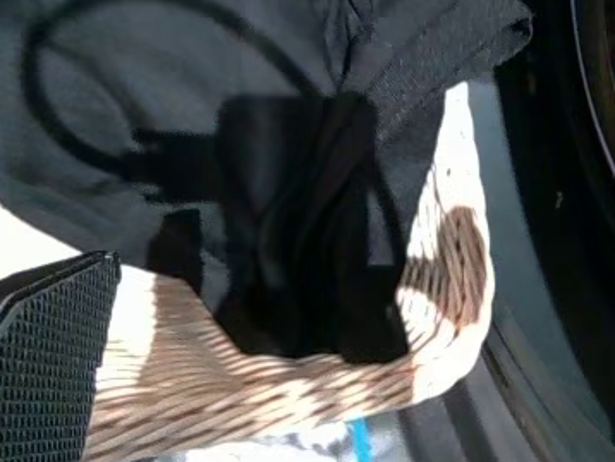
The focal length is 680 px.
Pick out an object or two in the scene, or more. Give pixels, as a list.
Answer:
- black garment (143, 6)

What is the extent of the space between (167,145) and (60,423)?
0.140 m

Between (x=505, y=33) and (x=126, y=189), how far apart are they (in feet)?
0.433

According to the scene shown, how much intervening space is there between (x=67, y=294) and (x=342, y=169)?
5.44 inches

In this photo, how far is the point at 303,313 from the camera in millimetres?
241

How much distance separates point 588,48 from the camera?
0.275m

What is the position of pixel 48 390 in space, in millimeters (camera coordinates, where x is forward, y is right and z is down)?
(89, -33, 21)

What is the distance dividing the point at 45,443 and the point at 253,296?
153mm

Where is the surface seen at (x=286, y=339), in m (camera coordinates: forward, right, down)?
(0.244, -0.007, 0.039)

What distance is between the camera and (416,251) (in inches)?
9.59

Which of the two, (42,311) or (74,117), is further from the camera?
(74,117)

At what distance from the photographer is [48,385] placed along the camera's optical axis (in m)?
0.089

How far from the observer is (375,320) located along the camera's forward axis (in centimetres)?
23.8

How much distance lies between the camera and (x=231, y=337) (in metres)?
0.247

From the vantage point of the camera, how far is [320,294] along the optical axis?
0.238 metres

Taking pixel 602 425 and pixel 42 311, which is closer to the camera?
pixel 42 311

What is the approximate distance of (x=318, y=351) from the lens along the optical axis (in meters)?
0.244

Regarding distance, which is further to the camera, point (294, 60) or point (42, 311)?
point (294, 60)
